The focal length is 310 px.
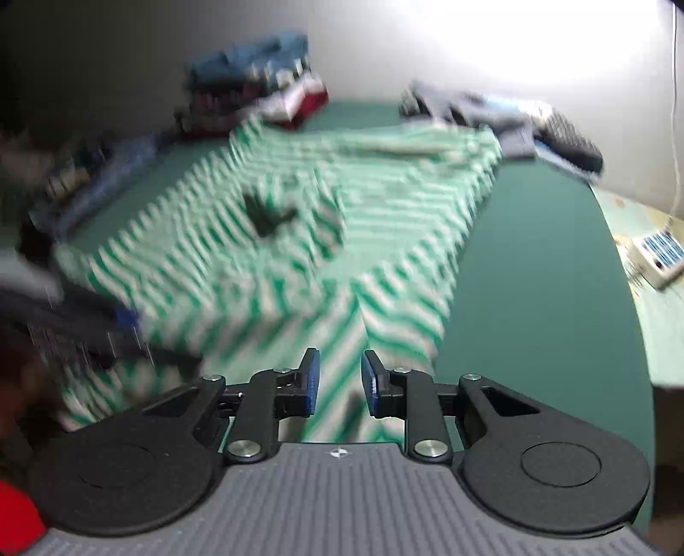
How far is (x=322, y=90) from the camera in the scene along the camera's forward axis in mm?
547

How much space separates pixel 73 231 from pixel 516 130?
33.17 inches

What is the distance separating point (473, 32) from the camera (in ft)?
1.415

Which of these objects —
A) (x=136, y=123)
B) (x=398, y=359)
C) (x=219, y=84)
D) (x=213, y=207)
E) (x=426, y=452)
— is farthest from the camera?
(x=136, y=123)

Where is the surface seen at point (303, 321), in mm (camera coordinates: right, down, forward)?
(-23, 29, 203)

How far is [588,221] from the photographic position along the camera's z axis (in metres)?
0.276

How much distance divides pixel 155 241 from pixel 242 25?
0.587 metres

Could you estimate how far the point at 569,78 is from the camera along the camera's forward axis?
1.336 ft

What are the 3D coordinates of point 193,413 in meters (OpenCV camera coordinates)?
(-0.034, 0.032, 0.064)

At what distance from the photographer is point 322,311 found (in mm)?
208

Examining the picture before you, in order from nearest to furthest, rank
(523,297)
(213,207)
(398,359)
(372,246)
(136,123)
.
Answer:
(398,359), (523,297), (372,246), (213,207), (136,123)

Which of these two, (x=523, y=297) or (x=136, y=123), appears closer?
(x=523, y=297)

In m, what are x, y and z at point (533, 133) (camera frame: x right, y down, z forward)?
(0.293, -0.214, 0.376)

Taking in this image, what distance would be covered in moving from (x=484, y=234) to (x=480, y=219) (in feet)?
0.076

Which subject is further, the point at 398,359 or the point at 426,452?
the point at 398,359

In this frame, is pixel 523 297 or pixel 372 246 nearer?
pixel 523 297

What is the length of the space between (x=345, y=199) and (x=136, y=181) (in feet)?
1.468

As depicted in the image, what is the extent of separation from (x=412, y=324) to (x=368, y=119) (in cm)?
44.4

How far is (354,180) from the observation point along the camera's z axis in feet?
1.193

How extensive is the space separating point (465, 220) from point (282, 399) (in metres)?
0.251

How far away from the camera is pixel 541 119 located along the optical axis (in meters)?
0.374

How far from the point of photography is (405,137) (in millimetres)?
401

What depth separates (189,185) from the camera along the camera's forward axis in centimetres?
42.4
